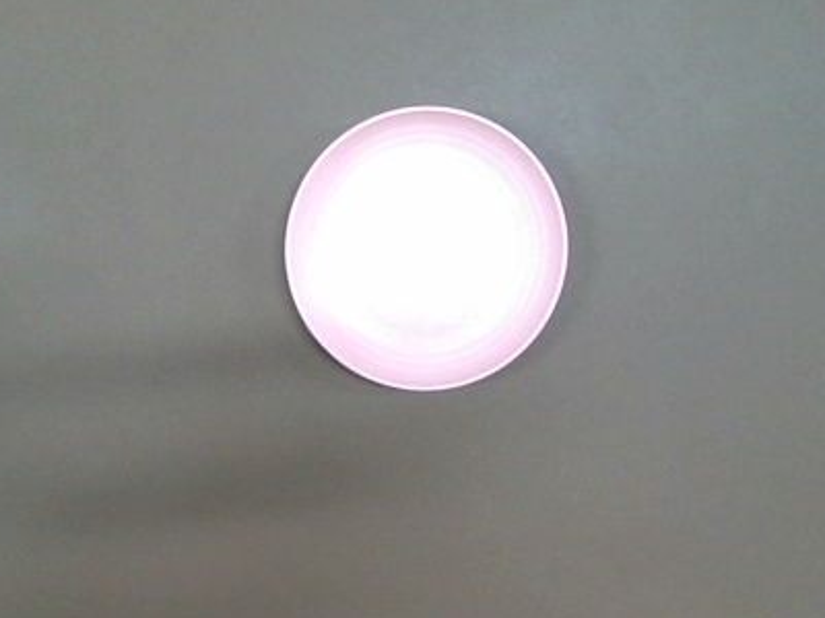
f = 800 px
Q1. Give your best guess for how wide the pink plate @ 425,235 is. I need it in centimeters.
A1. Just about 20 cm.

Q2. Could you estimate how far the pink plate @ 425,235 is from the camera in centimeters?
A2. It's roughly 57 cm from the lens.

